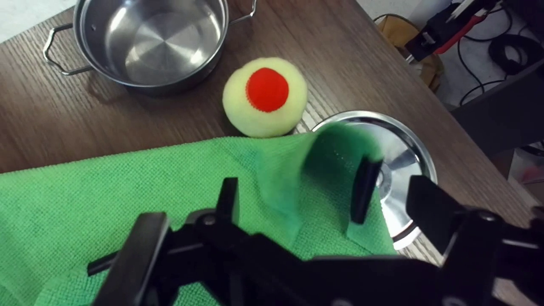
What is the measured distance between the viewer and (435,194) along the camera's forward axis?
5.48 inches

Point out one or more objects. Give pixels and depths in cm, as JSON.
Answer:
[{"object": "cloth", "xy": [127, 191], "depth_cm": 19.2}, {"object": "round metal lid", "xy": [403, 157], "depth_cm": 21.5}]

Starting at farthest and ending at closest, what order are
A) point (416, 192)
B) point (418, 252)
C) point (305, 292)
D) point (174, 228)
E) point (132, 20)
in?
point (132, 20)
point (418, 252)
point (174, 228)
point (416, 192)
point (305, 292)

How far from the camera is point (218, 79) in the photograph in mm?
230

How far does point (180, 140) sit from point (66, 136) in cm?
8.0

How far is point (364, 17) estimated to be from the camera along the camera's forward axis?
24.6cm

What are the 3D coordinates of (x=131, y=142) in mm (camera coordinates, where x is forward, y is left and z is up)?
(218, 98, 8)

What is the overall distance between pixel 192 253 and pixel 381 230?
0.414 feet

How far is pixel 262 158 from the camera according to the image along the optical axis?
19.6cm

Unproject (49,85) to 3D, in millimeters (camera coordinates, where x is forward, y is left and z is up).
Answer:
(226, 161, 50)

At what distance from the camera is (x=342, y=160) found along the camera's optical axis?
20.1cm

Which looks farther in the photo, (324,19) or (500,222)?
(324,19)

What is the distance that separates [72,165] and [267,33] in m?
0.163

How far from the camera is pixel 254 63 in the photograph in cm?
20.2

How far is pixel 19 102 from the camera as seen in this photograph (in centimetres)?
22.3

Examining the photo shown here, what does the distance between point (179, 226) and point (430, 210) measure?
0.441ft

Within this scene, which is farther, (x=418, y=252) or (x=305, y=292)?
(x=418, y=252)

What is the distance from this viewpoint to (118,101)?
0.225 m
